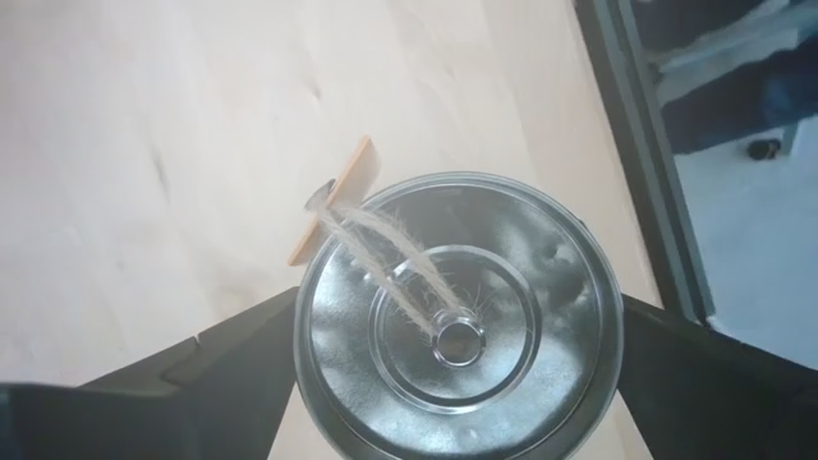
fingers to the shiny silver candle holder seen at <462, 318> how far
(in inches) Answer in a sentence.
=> From the fingertips, the distance to the shiny silver candle holder seen at <462, 318> comes to 0.9 inches.
